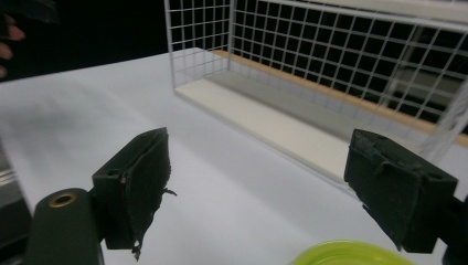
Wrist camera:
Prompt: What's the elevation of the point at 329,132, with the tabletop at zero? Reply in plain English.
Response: Measured up from the tabletop, the point at 329,132 is at 0.016 m.

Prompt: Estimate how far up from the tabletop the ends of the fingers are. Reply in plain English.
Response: The tool tip's height over the tabletop is 0.145 m.

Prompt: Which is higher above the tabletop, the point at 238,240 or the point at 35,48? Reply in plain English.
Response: The one that's higher is the point at 35,48.

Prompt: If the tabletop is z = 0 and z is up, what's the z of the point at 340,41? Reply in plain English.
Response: Measured up from the tabletop, the point at 340,41 is at 0.110 m.

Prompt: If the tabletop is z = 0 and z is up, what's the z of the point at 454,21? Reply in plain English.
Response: The point at 454,21 is 0.191 m above the tabletop.

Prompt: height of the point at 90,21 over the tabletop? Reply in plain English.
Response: Relative to the tabletop, the height of the point at 90,21 is 0.090 m.

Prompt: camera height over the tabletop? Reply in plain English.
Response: The lens's height over the tabletop is 0.213 m.

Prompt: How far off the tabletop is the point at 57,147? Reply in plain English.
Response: Relative to the tabletop, the height of the point at 57,147 is 0.000 m.

